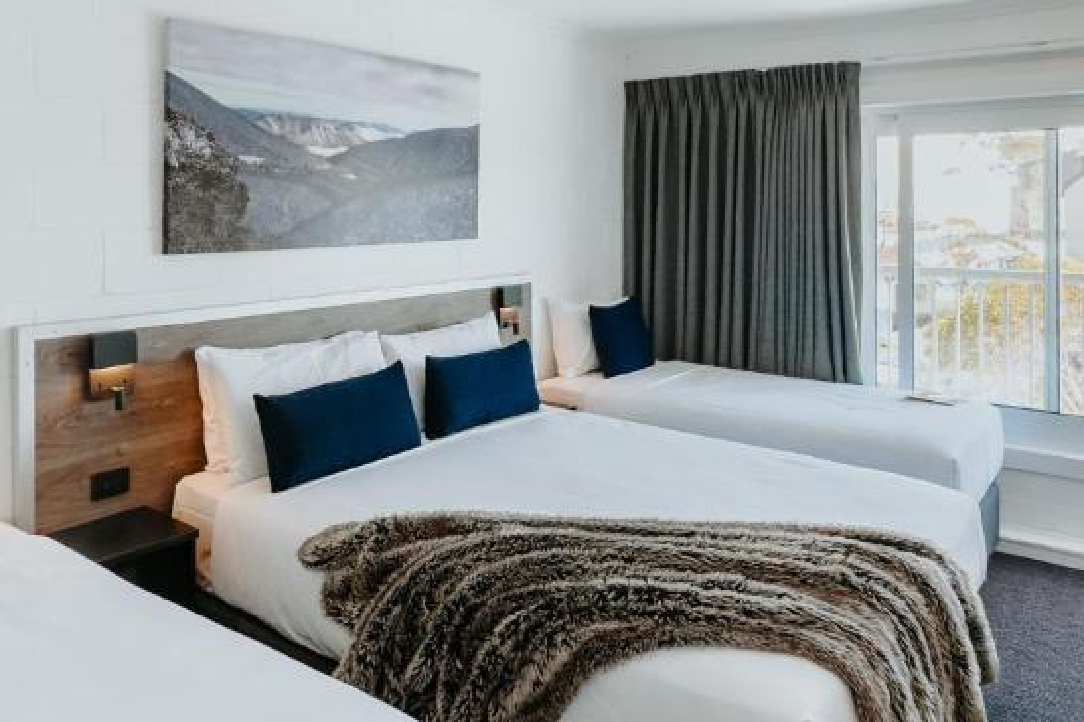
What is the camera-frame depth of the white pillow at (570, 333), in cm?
477.3
